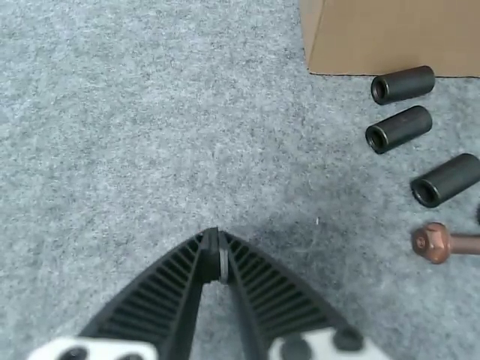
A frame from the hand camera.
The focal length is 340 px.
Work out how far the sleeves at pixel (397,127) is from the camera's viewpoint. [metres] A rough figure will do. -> Somewhere near 0.19 m.
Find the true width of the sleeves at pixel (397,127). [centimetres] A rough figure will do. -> Just about 2 cm.
